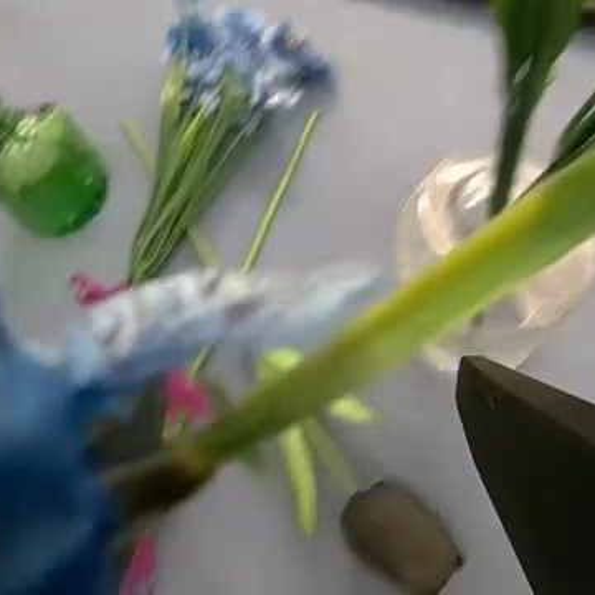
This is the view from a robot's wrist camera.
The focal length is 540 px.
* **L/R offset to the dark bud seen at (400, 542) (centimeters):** 3.6 right
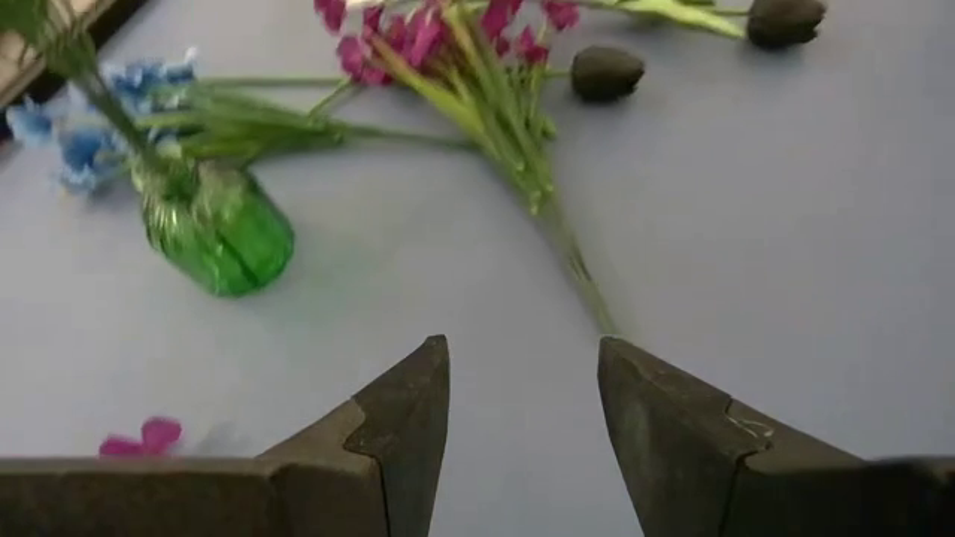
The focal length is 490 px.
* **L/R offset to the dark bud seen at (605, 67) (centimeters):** 6.7 right
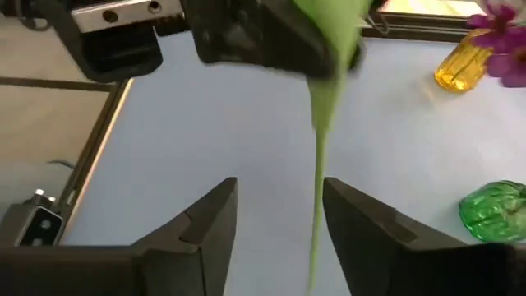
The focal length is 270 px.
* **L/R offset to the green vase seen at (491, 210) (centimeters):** 24.1 right
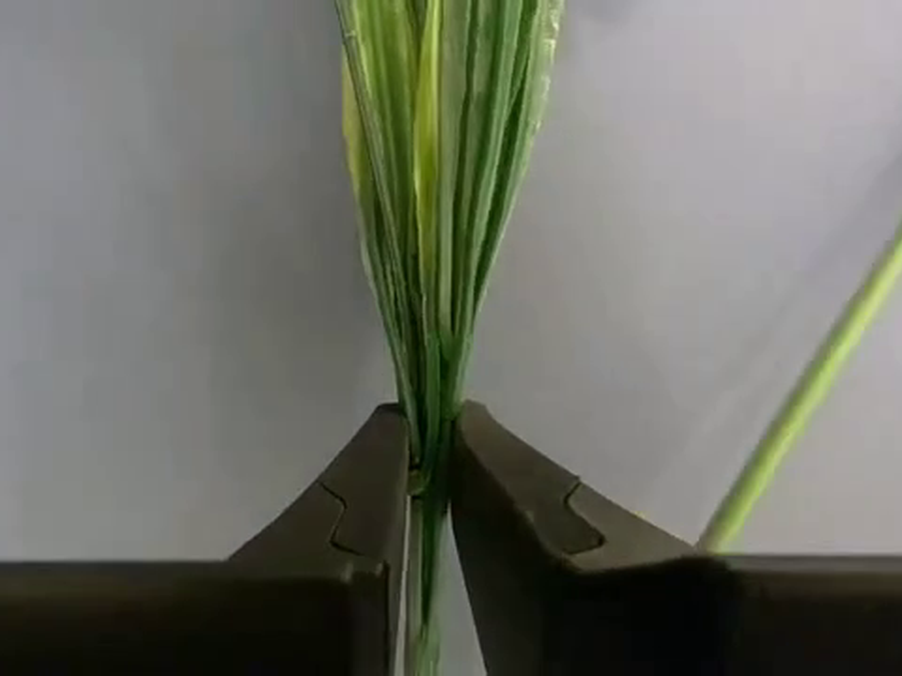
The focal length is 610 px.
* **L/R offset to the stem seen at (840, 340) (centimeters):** 9.5 right
